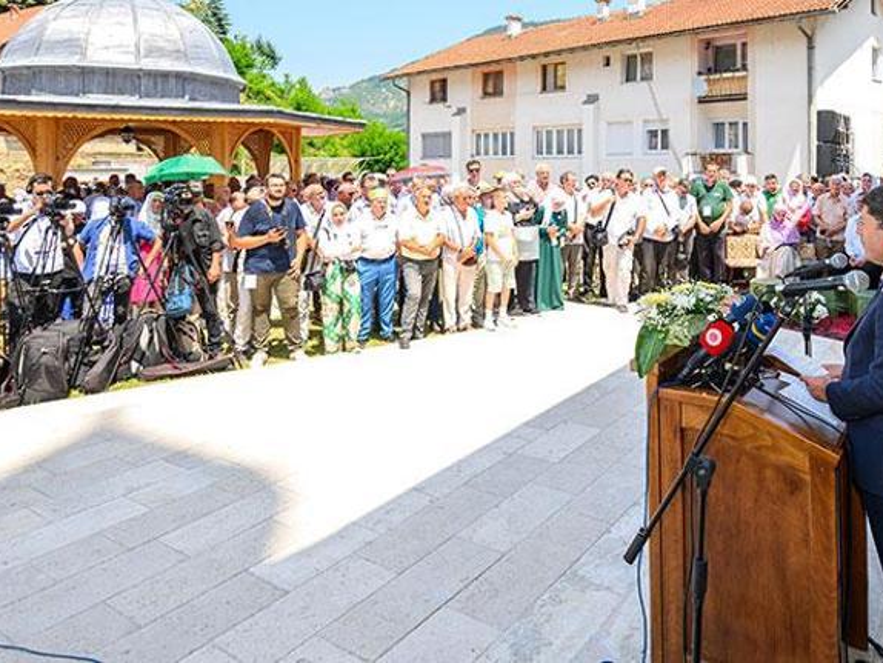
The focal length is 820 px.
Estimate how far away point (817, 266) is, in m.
2.739
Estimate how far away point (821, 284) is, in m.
2.496
